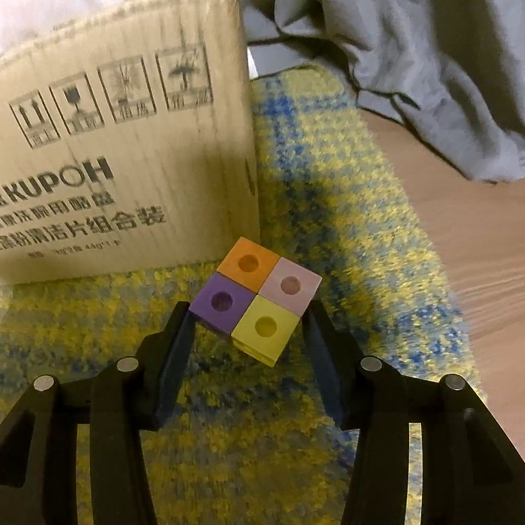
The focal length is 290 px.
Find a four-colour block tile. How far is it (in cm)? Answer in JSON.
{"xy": [221, 304], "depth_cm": 11.2}
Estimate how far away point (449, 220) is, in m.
0.202
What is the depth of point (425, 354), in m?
0.136
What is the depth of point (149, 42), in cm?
7.8
